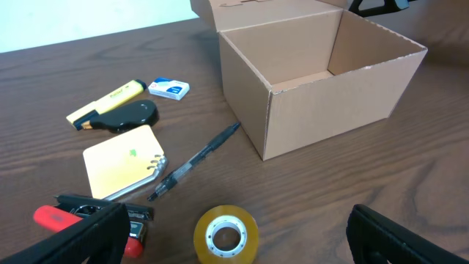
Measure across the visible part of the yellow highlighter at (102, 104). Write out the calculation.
Real span ≈ 11.4 cm
Edges: (71, 124), (142, 81)
Span in the image = √((142 - 71)² + (124 - 81)²) = 83 px
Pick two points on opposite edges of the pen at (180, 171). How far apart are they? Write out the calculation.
Real span ≈ 14.3 cm
Edges: (148, 200), (236, 122)
Span in the image = √((236 - 148)² + (200 - 122)²) = 118 px
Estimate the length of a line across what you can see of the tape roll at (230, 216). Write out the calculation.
Real span ≈ 5.4 cm
Edges: (194, 234), (258, 234)
Span in the image = 258 - 194 = 64 px
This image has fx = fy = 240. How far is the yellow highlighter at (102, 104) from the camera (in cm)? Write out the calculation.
Depth = focal length · real span / span in the image = 240 · 11.4 / 83 = 33.0 cm
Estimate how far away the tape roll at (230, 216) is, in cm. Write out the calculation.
Depth = focal length · real span / span in the image = 240 · 5.4 / 64 = 20.2 cm
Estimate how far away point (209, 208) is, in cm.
23.8
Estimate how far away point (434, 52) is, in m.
0.45
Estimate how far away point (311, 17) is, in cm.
32.8
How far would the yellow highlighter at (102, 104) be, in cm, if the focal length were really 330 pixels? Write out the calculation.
Depth = focal length · real span / span in the image = 330 · 11.4 / 83 = 45.3 cm
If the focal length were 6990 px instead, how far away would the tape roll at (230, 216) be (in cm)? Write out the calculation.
Depth = focal length · real span / span in the image = 6990 · 5.4 / 64 = 589.8 cm
